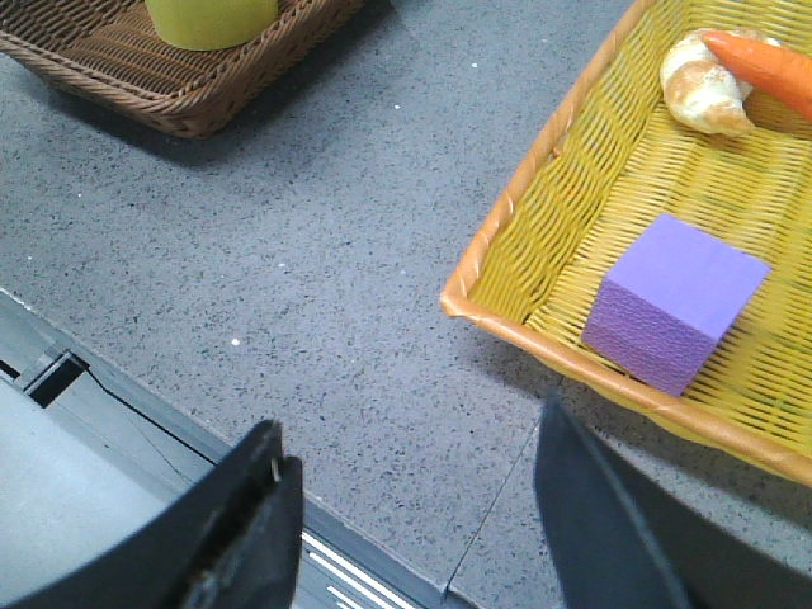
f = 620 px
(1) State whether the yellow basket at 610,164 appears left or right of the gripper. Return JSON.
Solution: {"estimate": "right"}
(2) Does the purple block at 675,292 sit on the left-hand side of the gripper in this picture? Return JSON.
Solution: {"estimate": false}
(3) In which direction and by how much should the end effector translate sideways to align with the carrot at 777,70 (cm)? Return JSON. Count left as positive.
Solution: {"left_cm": -23.9}
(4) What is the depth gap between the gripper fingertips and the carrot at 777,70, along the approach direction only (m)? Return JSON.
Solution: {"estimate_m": 0.339}
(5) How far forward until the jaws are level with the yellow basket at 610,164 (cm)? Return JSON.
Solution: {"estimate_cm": 33.6}
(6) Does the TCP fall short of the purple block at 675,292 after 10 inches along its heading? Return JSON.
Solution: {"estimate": false}
